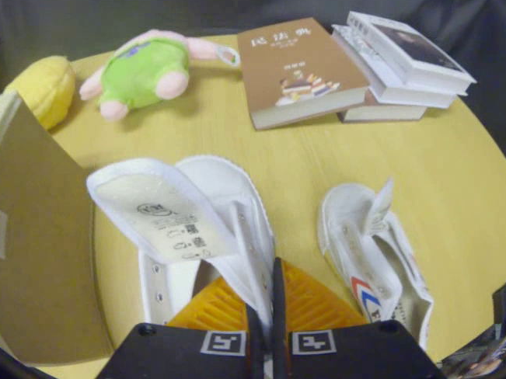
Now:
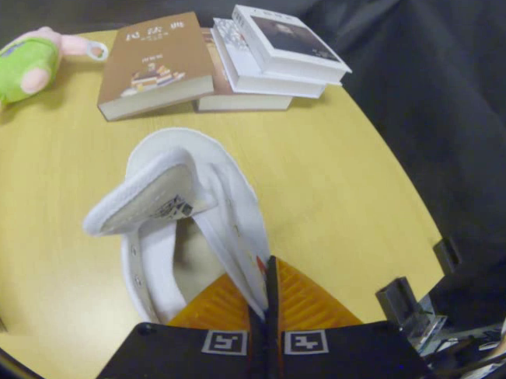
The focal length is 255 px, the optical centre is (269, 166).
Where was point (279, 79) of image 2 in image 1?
[417, 90]
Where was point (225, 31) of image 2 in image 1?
[350, 39]
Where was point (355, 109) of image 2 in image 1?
[473, 118]
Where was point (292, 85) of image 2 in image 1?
[427, 95]
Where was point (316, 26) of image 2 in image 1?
[423, 32]
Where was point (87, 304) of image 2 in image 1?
hidden
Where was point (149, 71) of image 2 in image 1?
[298, 79]
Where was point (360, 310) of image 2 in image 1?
[477, 311]
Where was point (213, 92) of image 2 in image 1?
[363, 103]
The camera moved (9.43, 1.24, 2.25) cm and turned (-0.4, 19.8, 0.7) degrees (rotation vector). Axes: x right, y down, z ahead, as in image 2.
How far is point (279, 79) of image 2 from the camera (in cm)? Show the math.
In image 1: (417, 90)
Lens distortion: too large to triangulate
Depth by eye ≈ 38.0 cm
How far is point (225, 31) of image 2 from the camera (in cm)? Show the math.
In image 1: (350, 39)
Lens distortion: too large to triangulate
Depth by eye ≈ 44.8 cm
